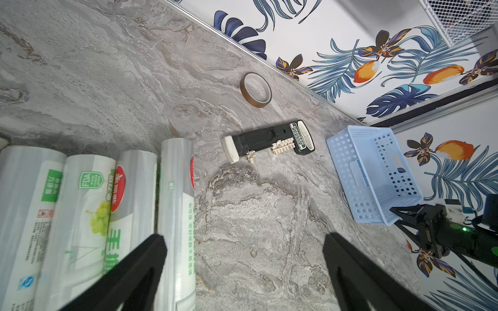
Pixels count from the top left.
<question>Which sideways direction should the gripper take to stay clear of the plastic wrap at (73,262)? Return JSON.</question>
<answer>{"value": "right"}</answer>
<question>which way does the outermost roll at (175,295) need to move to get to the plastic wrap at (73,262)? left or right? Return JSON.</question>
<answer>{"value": "left"}</answer>
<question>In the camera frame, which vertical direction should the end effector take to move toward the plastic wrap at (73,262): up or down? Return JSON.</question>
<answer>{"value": "down"}</answer>
